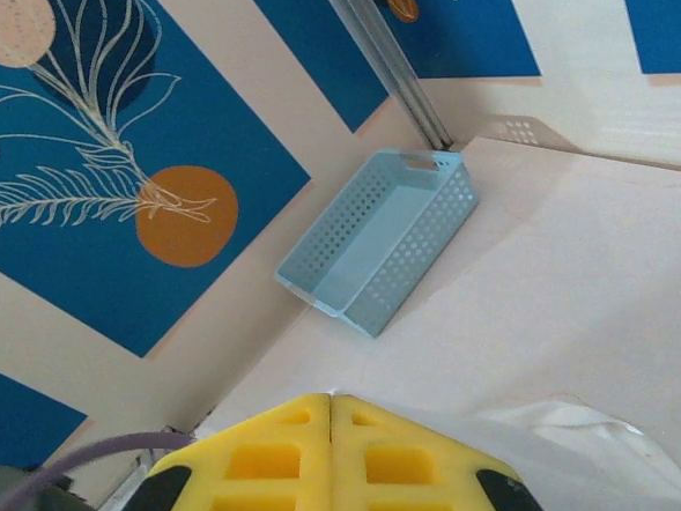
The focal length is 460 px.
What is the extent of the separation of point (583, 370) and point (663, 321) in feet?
0.281

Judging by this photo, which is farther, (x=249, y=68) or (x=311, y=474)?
(x=249, y=68)

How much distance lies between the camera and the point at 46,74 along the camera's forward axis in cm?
55.5

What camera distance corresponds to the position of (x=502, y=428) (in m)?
0.461

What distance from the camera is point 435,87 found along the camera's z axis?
0.766 meters

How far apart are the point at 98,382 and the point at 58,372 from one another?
2.38 inches

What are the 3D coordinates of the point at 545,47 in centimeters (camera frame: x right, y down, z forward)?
(24.2, -24.6, 53.9)

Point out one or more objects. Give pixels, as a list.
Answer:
- light-blue perforated plastic basket (382, 249)

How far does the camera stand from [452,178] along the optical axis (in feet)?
2.078

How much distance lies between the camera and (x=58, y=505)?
0.182m

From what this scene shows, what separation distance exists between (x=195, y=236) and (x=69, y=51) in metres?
0.297

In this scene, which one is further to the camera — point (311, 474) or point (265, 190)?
point (265, 190)

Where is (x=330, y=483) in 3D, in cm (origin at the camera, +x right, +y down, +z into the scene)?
(-0.1, 3.1, 6.1)

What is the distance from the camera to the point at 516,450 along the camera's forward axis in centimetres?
44.0

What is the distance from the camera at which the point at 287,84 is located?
70.8 centimetres

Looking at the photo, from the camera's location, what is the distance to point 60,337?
2.154 feet

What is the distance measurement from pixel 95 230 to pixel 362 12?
1.711ft

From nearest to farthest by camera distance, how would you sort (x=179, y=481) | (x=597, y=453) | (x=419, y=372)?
(x=179, y=481), (x=597, y=453), (x=419, y=372)
